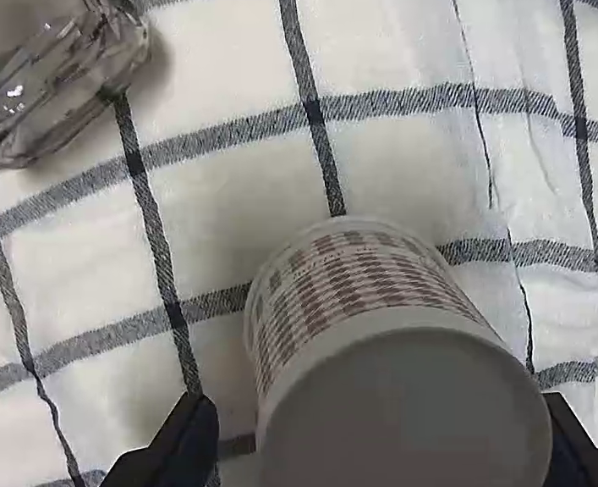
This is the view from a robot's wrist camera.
<question>How far is pixel (523, 370) from where the picture was taken?</question>
<answer>The camera is separated from pixel (523, 370) by 7.7 cm.</answer>
<question>Roughly how much farther back than pixel (379, 353) is pixel (232, 418)?</question>
<answer>The camera's distance to pixel (232, 418) is greater than its distance to pixel (379, 353) by 9.6 cm.</answer>
<question>Compute the depth of pixel (499, 268) in camera coordinates.</question>
<answer>The picture puts pixel (499, 268) at a depth of 16.4 cm.</answer>
<question>depth of pixel (309, 229)</question>
<answer>The distance from the camera to pixel (309, 229) is 16.1 cm.</answer>
<question>Guess how far pixel (98, 470) is from the lens.</question>
<answer>The scene depth at pixel (98, 470) is 17.6 cm.</answer>
<question>Depth to pixel (191, 239), please.</question>
<answer>Along the camera's viewing axis, pixel (191, 239) is 16.5 cm out.</answer>
